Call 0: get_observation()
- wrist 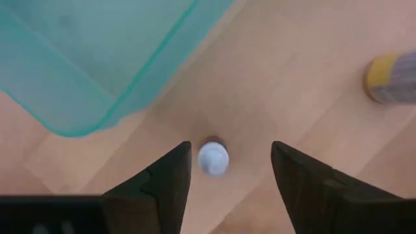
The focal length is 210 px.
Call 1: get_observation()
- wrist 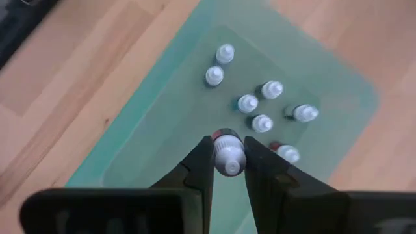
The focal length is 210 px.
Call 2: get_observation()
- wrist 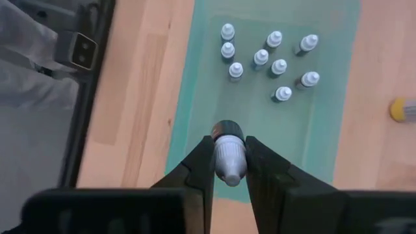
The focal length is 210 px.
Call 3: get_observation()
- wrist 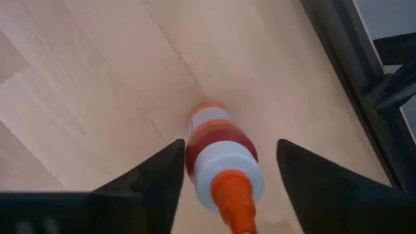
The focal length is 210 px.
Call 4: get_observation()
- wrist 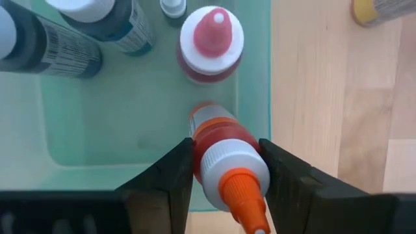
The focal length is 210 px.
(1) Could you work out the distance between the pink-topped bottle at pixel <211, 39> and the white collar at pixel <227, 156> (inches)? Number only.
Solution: 1.9
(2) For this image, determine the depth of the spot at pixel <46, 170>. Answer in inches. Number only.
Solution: 7.5
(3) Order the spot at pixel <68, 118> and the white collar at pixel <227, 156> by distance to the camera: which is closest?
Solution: white collar at pixel <227, 156>
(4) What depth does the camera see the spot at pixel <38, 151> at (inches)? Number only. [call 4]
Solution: 7.4
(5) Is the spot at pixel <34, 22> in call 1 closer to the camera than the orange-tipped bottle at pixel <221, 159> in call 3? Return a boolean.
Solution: false
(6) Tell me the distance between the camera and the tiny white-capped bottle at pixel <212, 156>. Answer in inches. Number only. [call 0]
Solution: 4.8
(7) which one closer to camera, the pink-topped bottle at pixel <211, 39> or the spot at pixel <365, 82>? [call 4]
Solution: pink-topped bottle at pixel <211, 39>
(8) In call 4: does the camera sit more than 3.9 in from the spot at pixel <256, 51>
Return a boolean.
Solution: true
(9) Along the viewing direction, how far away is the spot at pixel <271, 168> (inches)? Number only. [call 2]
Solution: 2.8
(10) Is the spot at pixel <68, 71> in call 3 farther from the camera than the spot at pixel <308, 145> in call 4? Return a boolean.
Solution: false
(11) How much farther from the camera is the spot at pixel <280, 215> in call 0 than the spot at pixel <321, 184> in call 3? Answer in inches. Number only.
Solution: 3.7
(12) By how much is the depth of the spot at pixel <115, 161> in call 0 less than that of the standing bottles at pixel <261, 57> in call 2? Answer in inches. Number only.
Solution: 4.2
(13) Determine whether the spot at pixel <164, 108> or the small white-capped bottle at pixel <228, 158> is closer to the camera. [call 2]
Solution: small white-capped bottle at pixel <228, 158>
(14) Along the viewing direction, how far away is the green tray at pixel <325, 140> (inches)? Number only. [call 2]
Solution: 11.6
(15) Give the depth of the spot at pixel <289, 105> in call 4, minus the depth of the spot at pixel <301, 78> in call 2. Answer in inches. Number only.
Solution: -3.1
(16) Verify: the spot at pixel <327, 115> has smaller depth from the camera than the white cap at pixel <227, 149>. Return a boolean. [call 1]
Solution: false
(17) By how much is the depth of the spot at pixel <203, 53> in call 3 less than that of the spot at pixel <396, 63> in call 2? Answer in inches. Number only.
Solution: 5.0
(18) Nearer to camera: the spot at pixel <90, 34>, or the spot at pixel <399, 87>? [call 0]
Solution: spot at pixel <399, 87>
